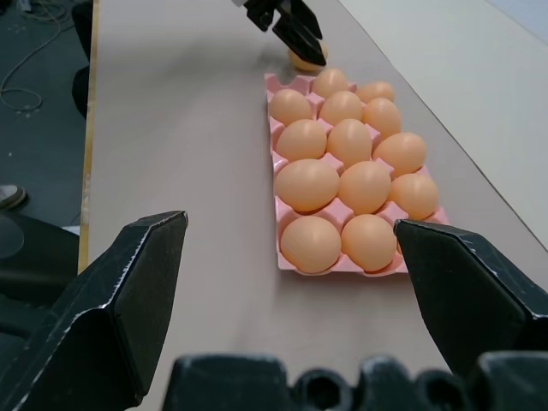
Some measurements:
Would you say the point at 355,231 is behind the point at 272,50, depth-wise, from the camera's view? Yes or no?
No.
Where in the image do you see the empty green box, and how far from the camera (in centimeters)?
I don't see the empty green box anywhere in the frame.
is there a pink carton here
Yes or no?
Yes.
